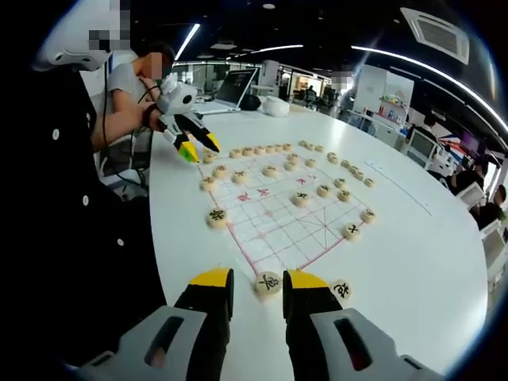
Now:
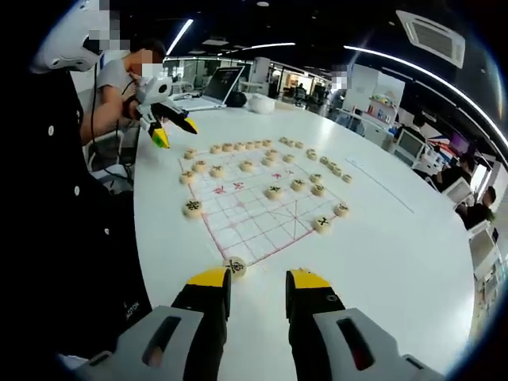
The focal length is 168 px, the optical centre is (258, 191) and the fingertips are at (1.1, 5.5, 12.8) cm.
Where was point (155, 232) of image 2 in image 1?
[177, 244]
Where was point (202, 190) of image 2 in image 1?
[224, 197]
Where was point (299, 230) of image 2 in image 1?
[330, 239]
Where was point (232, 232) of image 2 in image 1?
[262, 244]
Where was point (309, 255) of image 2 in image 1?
[341, 266]
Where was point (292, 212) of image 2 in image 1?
[321, 220]
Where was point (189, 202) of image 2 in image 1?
[213, 211]
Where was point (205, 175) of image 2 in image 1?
[226, 180]
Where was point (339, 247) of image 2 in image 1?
[369, 255]
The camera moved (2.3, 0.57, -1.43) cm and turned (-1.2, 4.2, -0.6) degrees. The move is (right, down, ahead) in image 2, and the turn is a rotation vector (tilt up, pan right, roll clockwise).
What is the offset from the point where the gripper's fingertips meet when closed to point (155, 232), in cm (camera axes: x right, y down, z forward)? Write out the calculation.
Same point in image 1: (177, 244)
Lens distortion: too large to triangulate
Depth by eye ~ 18.7 cm
Right of the camera ~ -13.5 cm
Down from the camera ~ 5.3 cm
Offset = (right, down, depth) - fingertips = (-13.5, 5.3, 18.7) - (1.1, 5.5, 12.8) = (-14.6, -0.2, 5.9) cm
Is that point where the fingertips would close? no
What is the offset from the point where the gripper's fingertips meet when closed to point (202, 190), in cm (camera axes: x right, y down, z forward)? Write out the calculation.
Same point in image 1: (224, 197)
Lens distortion: too large to triangulate
Depth by eye ~ 26.8 cm
Right of the camera ~ -9.3 cm
Down from the camera ~ -0.3 cm
Offset = (right, down, depth) - fingertips = (-9.3, -0.3, 26.8) - (1.1, 5.5, 12.8) = (-10.4, -5.8, 14.0) cm
Is that point where the fingertips would close? no
